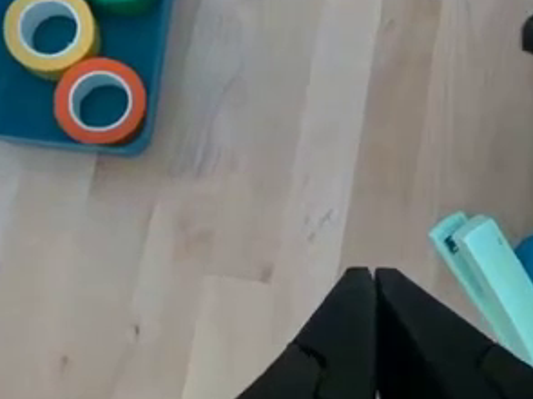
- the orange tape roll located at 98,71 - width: 6.1 cm
